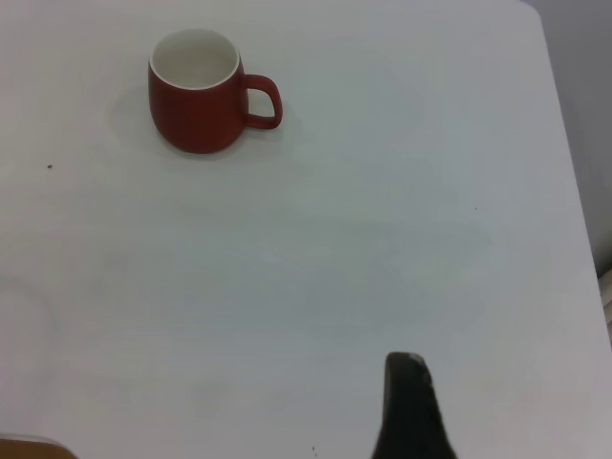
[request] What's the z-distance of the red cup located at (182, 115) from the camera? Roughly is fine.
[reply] Roughly 525 mm.
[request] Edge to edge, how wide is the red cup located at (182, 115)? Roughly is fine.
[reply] Roughly 95 mm.
